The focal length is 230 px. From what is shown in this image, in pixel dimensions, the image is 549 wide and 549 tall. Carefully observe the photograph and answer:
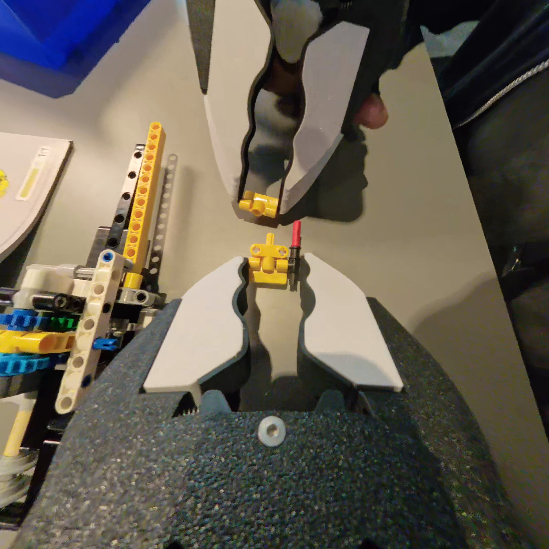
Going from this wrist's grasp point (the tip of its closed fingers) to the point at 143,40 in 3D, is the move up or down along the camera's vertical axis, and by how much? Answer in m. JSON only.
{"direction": "up", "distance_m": 0.200}

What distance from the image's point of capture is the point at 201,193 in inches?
6.59

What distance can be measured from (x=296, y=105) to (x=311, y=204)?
93 millimetres

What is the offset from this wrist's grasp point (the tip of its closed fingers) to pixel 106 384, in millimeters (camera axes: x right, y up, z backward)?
(-45, -40, 81)

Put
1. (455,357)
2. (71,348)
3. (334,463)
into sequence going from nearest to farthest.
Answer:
(334,463), (71,348), (455,357)

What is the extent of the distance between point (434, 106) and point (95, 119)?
276mm

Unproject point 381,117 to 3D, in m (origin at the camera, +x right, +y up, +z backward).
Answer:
(0.060, 0.088, -0.129)

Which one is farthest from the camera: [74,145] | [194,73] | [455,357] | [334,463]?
[194,73]

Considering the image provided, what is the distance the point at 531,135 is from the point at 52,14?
33.4 centimetres

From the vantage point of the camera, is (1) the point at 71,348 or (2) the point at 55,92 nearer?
(1) the point at 71,348

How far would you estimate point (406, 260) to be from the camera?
0.513 feet

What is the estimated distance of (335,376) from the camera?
65 mm

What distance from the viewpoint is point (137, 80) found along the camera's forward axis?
0.19 meters

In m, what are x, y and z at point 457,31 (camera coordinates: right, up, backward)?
(0.175, 0.233, -0.221)

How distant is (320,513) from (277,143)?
0.20 m

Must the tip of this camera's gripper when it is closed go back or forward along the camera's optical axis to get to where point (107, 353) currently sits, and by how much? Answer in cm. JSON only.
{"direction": "back", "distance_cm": 3.1}

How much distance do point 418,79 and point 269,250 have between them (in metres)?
0.21

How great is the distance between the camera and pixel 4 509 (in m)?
0.09

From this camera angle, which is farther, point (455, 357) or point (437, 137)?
point (437, 137)

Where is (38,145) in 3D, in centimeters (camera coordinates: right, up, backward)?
(-17.8, 9.7, -17.4)

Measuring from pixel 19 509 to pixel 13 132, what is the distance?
24.2cm

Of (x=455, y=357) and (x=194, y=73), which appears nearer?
(x=455, y=357)

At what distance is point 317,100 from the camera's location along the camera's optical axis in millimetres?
115

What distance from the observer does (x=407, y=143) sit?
0.597ft

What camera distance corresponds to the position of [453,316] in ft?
0.48

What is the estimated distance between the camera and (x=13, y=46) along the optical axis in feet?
0.60

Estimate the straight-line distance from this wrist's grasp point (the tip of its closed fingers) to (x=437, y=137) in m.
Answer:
0.17
